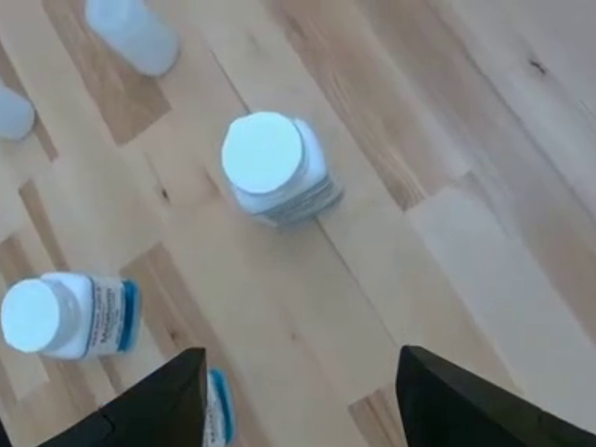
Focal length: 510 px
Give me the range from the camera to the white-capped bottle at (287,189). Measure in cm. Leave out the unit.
23.8
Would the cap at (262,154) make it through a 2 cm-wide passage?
No
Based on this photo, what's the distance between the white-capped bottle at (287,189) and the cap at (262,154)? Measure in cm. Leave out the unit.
2.0
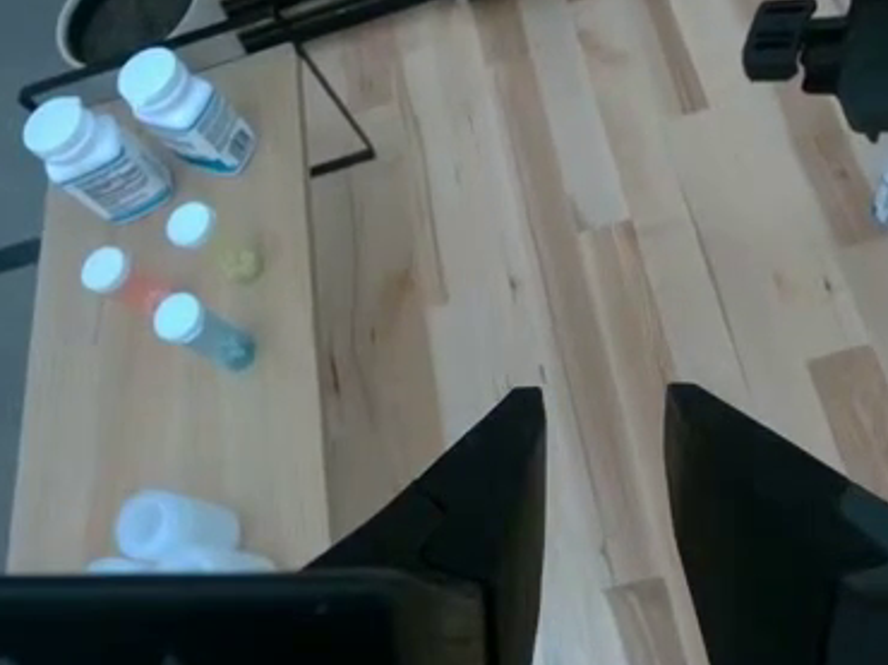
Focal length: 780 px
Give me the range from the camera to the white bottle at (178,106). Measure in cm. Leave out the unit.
47.2
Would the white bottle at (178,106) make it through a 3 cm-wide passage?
No
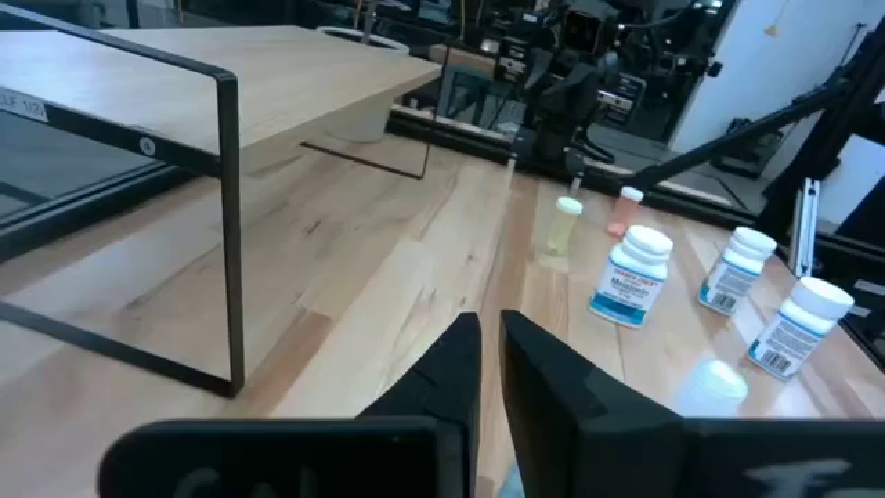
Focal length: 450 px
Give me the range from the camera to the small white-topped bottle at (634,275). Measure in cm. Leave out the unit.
38.5
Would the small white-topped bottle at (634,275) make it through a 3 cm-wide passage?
No
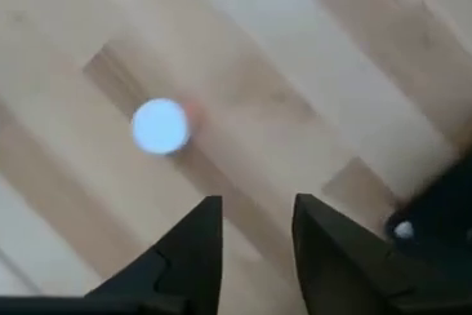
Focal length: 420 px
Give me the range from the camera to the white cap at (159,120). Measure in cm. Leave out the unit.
20.7
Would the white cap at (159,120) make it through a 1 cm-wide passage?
No
